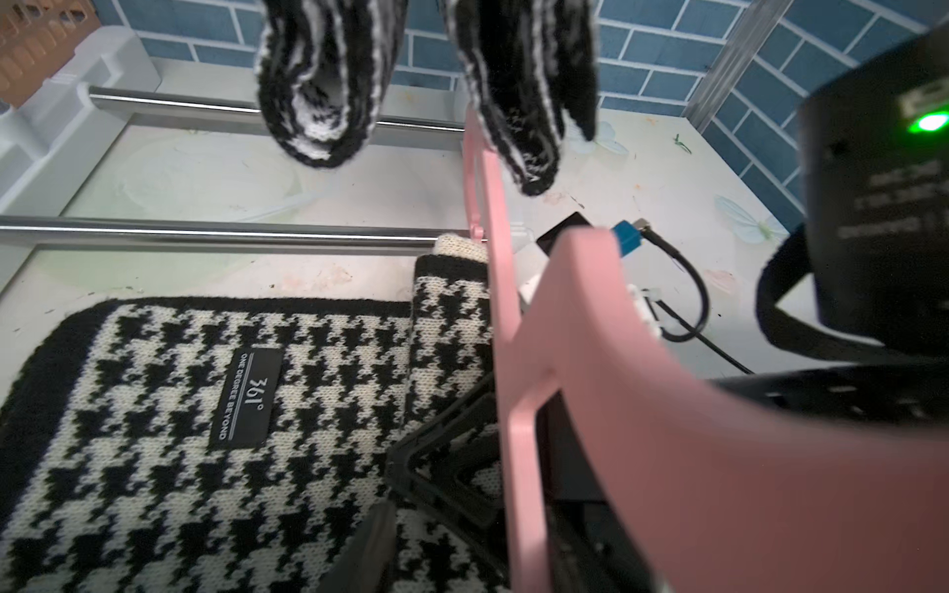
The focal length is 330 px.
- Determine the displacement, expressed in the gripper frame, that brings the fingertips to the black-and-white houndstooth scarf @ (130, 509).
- 0.165 meters to the left, then 0.066 meters down, then 0.041 meters forward
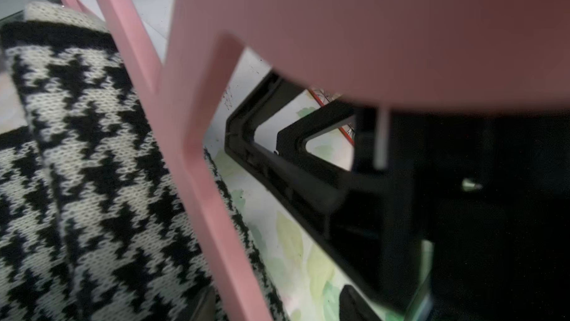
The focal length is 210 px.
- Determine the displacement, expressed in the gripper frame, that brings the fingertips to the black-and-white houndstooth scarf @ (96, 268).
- 0.085 meters to the left, then 0.003 meters up, then 0.005 meters forward
